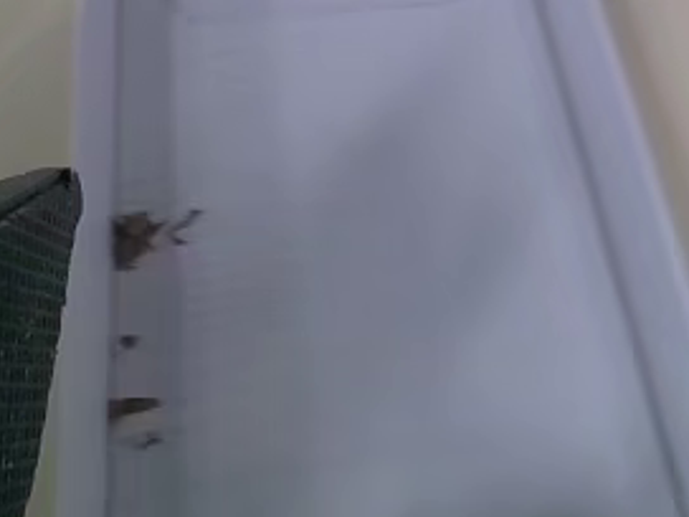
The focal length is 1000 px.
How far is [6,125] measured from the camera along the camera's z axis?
0.204 metres

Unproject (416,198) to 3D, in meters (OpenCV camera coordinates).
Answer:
(0.014, -0.012, 0.191)

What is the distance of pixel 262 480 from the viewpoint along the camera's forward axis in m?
0.168

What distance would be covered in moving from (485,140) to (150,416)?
0.268 ft

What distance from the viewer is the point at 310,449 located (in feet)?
0.559

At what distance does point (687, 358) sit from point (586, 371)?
0.66 inches

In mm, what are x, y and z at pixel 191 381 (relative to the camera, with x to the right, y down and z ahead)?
(-26, 21, 176)

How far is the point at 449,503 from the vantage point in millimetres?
165

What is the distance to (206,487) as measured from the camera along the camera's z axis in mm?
168

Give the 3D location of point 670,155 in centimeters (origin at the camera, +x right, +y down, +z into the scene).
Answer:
(6.4, -2.0, 19.5)

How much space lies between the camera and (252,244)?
0.188 meters

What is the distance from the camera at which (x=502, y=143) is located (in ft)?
0.642

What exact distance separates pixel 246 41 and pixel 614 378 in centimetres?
10.1

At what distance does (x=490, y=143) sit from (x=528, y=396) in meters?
0.051

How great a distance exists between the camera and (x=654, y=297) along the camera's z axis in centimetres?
17.5

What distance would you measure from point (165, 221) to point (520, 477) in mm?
79

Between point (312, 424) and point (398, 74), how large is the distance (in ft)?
0.246

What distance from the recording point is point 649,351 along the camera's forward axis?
175 mm
